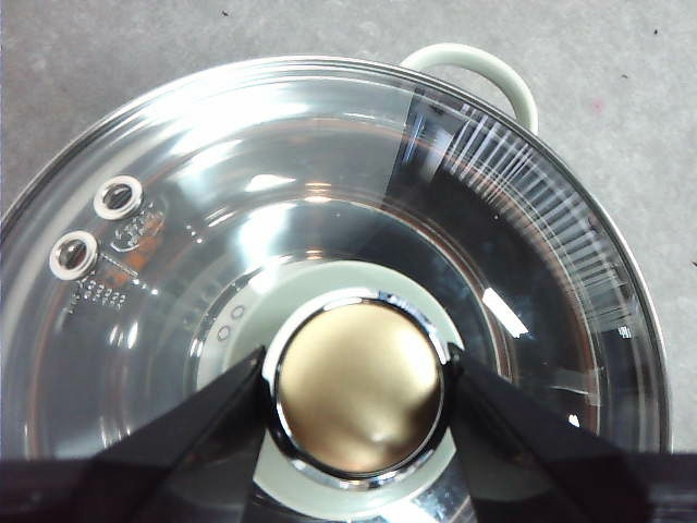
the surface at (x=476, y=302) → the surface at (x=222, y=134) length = 12.9 centimeters
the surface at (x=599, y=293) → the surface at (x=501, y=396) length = 11.4 centimeters
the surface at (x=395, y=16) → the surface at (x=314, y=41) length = 6.6 centimeters
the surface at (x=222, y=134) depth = 19.2 centimeters
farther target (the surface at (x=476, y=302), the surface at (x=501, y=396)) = the surface at (x=476, y=302)
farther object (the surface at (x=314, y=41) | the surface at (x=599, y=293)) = the surface at (x=314, y=41)
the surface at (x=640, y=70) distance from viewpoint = 38.8 centimeters
